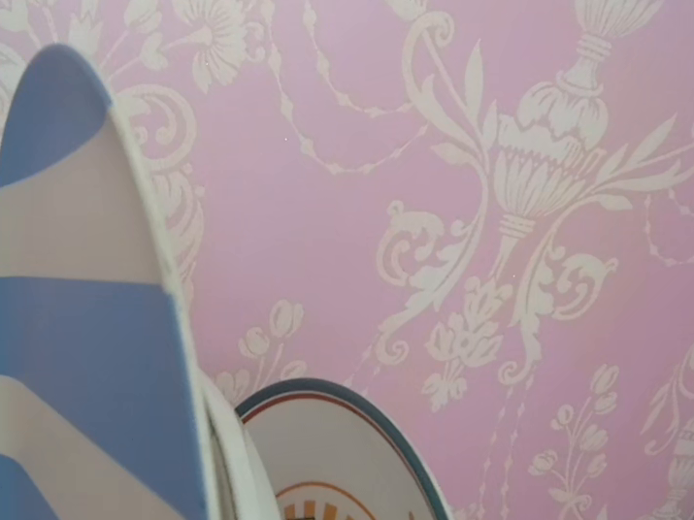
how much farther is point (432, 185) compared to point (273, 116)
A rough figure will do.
roughly 0.06 m
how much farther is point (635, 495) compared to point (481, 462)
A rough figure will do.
roughly 0.09 m
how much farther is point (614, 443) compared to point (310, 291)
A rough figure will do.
roughly 0.16 m
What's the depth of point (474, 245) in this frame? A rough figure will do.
roughly 0.44 m
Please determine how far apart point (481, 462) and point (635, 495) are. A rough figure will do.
roughly 0.17 m
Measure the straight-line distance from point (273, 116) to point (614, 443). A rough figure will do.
roughly 0.39 m
